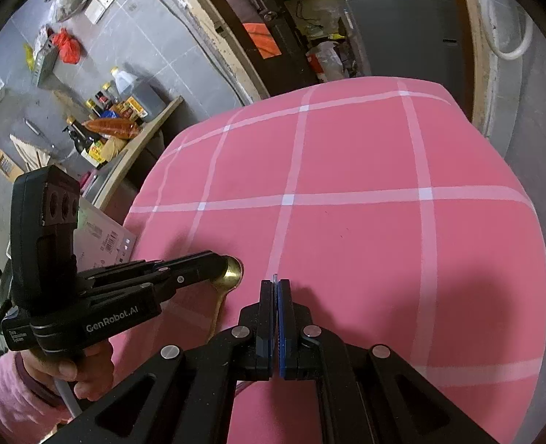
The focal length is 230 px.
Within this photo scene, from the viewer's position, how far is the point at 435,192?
0.114 m

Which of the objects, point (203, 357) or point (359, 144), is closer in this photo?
point (203, 357)

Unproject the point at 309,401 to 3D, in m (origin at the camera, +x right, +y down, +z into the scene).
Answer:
(0.020, 0.096, 0.091)

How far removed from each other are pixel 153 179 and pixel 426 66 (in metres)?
1.028

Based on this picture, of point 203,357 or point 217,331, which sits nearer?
point 203,357

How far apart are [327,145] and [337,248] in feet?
0.292

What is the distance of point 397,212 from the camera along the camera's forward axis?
12.3 centimetres

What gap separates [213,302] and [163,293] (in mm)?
51

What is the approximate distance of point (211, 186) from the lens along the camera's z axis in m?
0.229

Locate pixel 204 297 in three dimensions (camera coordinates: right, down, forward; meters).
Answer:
(-0.055, 0.060, 0.168)

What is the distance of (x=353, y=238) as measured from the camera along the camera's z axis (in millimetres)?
132

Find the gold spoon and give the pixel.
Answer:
(228, 275)

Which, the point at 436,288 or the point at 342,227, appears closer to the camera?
the point at 436,288

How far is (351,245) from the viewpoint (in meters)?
0.131

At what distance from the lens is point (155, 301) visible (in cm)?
10.7

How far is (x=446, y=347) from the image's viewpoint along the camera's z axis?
7.4cm

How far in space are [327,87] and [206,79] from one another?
20.49 inches

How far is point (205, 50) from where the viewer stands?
18.65 inches
